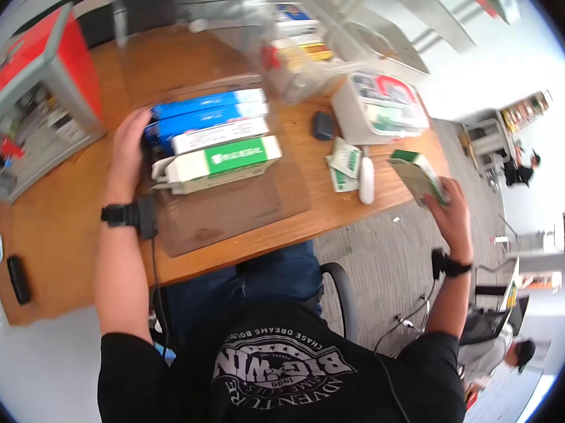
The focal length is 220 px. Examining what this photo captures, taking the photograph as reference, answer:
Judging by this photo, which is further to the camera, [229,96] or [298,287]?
[298,287]

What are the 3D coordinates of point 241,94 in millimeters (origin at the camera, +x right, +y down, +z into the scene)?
(-62, -183, 298)

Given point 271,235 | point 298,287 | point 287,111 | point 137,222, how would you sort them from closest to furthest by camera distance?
point 137,222, point 271,235, point 287,111, point 298,287

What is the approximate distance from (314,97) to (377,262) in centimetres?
130.5

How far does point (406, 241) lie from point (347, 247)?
2.096 ft

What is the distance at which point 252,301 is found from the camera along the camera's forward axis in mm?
444

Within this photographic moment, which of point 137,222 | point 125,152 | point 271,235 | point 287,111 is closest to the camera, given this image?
point 125,152

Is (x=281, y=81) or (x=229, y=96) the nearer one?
(x=229, y=96)

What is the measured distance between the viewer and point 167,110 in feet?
0.84

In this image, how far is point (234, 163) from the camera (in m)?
0.29

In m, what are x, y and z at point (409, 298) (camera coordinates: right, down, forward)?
(1.092, 0.742, 1.519)

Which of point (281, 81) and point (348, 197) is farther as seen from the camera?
point (348, 197)

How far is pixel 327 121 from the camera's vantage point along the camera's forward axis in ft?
1.55

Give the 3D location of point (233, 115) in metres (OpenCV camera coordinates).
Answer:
(-0.071, -0.144, 0.294)

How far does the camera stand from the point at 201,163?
0.27 metres

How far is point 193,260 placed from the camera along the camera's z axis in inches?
13.46

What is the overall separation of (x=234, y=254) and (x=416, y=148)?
2.165 feet

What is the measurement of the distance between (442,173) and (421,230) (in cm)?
117.5

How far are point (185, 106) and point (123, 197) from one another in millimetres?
167

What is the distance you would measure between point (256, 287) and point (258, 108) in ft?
1.27

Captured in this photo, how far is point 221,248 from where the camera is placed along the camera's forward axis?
36.4 centimetres

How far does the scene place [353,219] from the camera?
478mm

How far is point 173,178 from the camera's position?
0.27 meters
